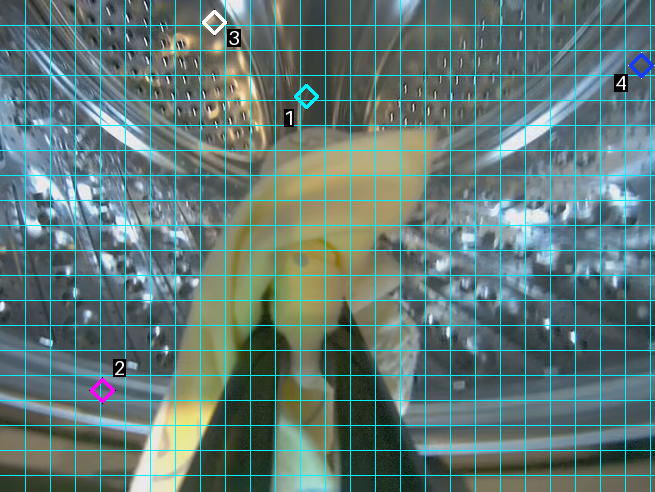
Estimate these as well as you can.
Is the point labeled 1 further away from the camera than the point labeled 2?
yes
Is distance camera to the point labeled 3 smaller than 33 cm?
yes
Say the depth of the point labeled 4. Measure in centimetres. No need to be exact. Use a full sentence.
Measured from the camera, the point labeled 4 is 24 cm away.
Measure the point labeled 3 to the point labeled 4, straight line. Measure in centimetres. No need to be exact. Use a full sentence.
The point labeled 4 lies at a distance from the point labeled 3 of about 32 cm.
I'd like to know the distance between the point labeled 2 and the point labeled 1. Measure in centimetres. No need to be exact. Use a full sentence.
The Euclidean distance from the point labeled 2 to the point labeled 1 measures 26 cm.
